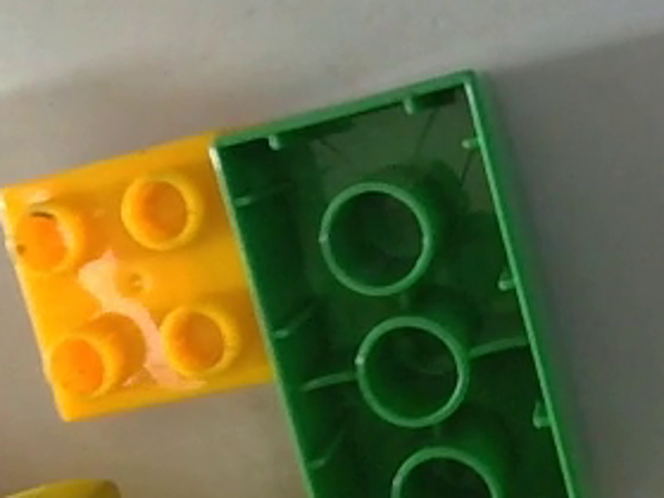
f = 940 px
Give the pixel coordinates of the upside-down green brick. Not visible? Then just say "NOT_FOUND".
(412, 360)
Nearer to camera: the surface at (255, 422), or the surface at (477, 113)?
The surface at (477, 113)
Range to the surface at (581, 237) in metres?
0.121 meters
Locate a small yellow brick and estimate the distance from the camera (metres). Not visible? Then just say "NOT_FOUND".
(134, 270), 0.117 meters
